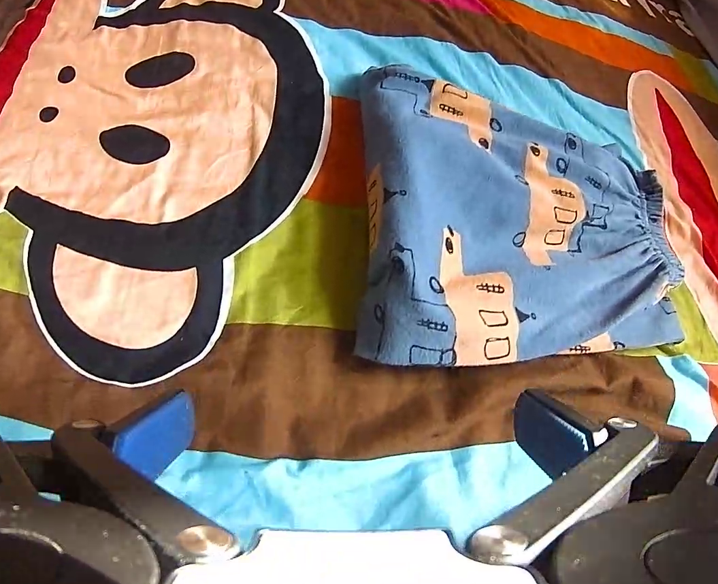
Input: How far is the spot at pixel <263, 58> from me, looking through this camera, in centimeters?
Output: Close to 32.7 cm.
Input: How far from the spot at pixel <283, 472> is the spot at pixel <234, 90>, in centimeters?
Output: Approximately 24.1 cm.
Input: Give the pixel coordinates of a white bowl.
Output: There isn't a white bowl in this view.
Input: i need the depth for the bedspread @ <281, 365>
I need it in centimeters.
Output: Somewhere near 24.5 cm.
